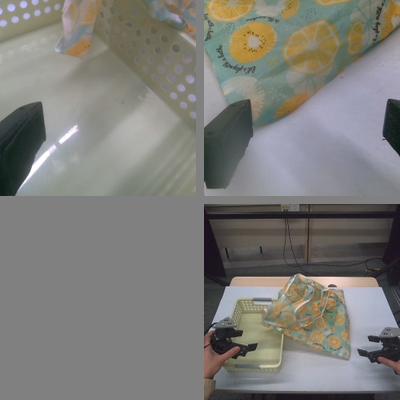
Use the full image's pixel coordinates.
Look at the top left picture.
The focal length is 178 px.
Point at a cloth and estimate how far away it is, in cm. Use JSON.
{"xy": [77, 38], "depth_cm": 16.0}
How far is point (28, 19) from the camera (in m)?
0.229
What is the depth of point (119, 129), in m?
0.194
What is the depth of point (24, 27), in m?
0.233
